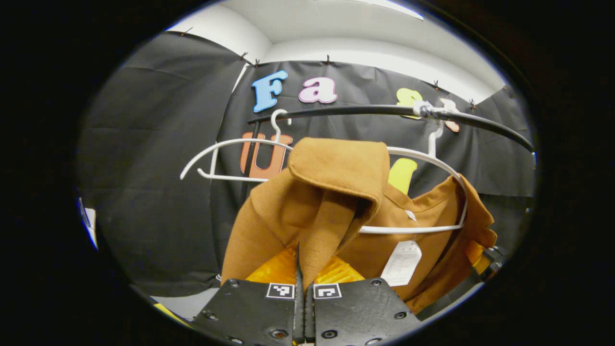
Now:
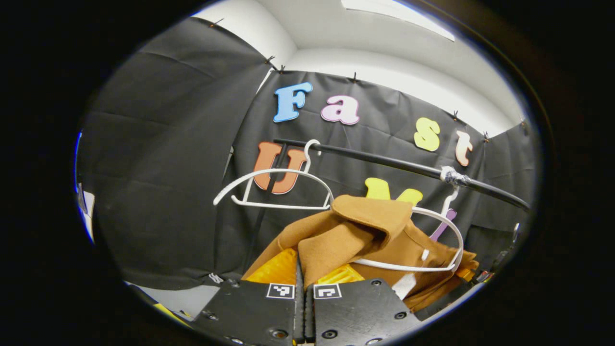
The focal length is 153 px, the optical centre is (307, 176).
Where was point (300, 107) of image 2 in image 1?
[277, 94]
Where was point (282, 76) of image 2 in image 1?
[257, 69]
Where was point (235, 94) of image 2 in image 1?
[213, 92]
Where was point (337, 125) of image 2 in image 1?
[316, 105]
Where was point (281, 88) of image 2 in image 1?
[257, 80]
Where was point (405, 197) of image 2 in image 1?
[398, 167]
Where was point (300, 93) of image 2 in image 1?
[276, 81]
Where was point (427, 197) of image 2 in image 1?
[422, 167]
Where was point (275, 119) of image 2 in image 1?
[254, 109]
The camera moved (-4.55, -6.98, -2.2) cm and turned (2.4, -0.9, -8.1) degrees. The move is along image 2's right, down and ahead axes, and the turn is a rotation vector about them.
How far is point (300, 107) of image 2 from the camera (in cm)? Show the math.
In image 1: (277, 94)
Lens distortion: too large to triangulate
Estimated depth ~ 83.4 cm
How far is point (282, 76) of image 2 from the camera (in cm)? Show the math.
In image 1: (257, 69)
Lens distortion: too large to triangulate
Estimated depth ~ 91.0 cm
